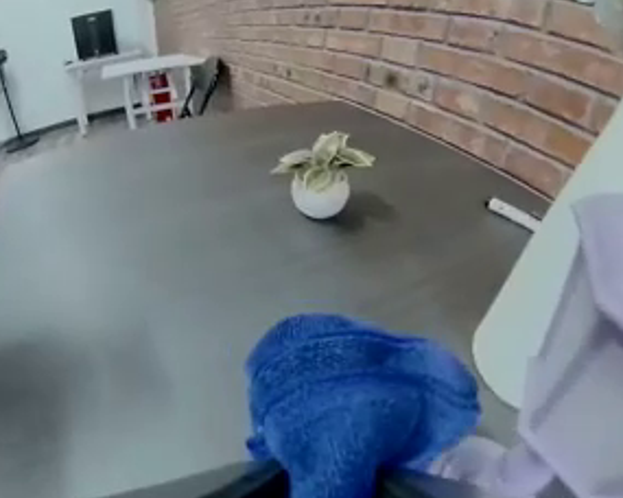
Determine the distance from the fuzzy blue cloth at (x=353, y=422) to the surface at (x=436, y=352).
Approximately 47 mm.
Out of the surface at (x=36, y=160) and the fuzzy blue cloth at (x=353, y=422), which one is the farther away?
It's the surface at (x=36, y=160).
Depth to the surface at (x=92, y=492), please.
Its depth is about 137 mm.
